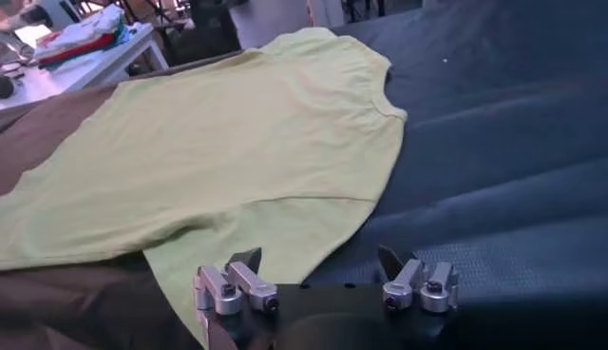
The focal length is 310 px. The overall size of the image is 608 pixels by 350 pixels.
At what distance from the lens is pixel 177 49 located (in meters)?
1.849

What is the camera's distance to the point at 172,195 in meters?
0.381

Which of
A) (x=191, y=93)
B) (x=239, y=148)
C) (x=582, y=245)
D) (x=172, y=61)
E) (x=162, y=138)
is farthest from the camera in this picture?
(x=172, y=61)

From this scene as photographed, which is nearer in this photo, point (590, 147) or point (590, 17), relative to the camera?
point (590, 147)

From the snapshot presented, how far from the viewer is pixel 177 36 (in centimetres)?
182.4

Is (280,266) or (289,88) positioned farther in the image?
(289,88)

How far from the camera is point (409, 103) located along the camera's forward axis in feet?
1.325

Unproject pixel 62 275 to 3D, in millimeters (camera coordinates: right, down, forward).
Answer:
(-257, 100, 327)

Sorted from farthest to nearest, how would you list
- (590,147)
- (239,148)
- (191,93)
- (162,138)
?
(191,93) → (162,138) → (239,148) → (590,147)

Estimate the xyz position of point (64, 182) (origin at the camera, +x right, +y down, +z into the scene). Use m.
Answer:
(-0.363, 0.003, 0.465)

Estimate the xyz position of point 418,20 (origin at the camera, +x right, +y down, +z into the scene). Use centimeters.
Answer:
(21.3, -30.1, 58.6)

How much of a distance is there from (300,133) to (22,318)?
0.348m

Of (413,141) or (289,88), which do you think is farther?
(289,88)

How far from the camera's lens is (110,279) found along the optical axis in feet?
1.008

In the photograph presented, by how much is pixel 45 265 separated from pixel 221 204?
0.679 feet

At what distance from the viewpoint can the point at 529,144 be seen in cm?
30.5

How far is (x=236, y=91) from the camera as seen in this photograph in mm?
547

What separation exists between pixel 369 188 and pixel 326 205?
46 millimetres

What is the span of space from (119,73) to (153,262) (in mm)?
988

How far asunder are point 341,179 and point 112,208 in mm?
289

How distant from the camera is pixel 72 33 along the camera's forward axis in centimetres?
105.9

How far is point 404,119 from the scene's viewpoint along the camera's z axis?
37.9 cm

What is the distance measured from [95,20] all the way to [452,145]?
4.144 ft
